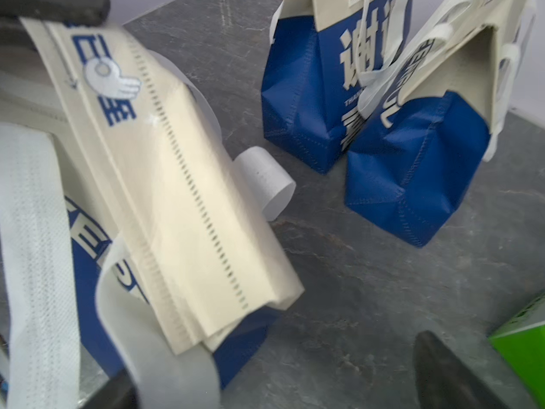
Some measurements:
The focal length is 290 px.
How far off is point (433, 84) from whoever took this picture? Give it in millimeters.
About 242 mm.
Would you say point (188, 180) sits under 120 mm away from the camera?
Yes.
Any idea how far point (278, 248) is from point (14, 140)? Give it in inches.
About 4.1 in.
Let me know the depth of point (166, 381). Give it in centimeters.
About 8.4 cm.
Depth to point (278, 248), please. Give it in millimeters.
About 94 mm.
